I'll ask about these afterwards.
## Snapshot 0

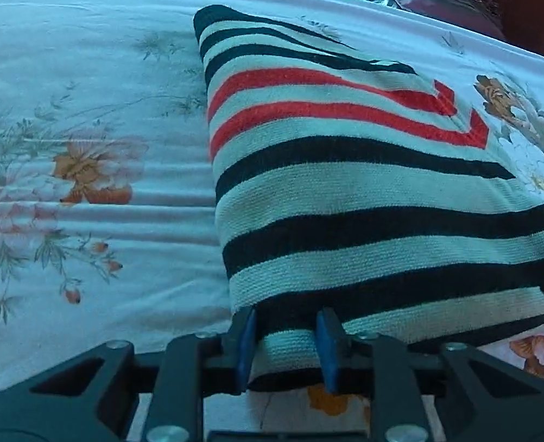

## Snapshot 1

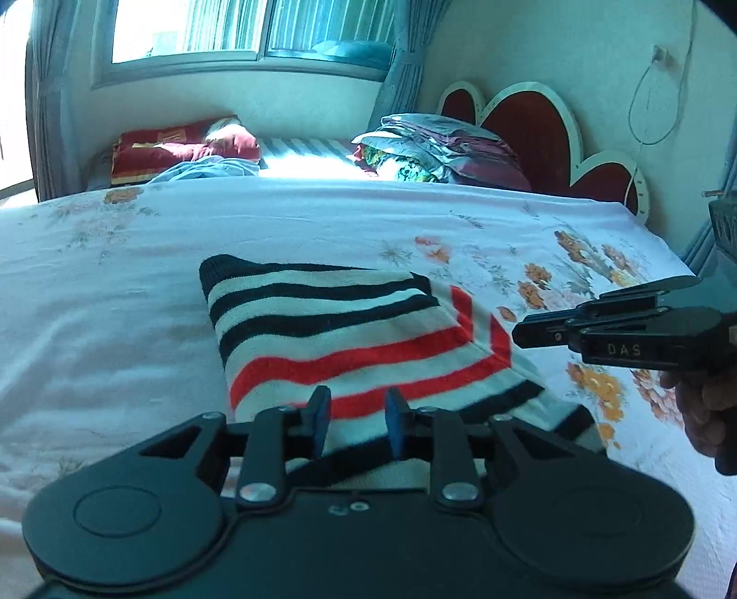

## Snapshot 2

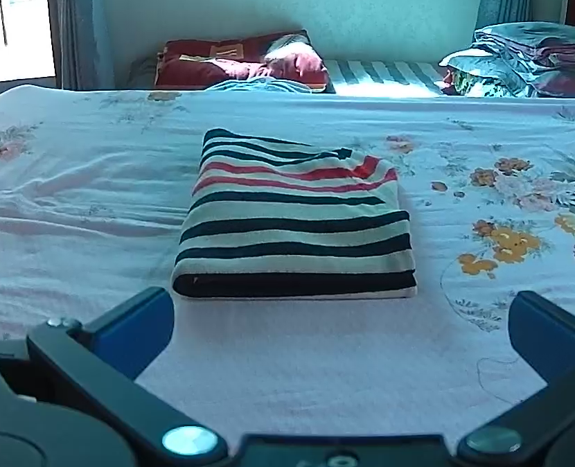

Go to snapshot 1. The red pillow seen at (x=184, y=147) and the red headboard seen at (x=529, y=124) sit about 161.6 centimeters from each other.
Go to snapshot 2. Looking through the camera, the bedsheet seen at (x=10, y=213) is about 57.2 centimeters away.
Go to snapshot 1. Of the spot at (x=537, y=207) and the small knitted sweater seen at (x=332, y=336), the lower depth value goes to the small knitted sweater seen at (x=332, y=336).
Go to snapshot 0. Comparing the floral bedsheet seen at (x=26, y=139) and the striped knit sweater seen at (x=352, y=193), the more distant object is the floral bedsheet.
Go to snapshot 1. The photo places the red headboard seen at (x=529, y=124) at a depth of 139.3 centimeters.
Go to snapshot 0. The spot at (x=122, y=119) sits 26.6 centimeters from the camera.
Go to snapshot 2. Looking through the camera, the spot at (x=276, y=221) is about 50.5 centimeters away.
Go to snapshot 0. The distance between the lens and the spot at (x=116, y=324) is 17.1 centimeters.
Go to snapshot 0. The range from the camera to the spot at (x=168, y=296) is 18.7 centimeters.
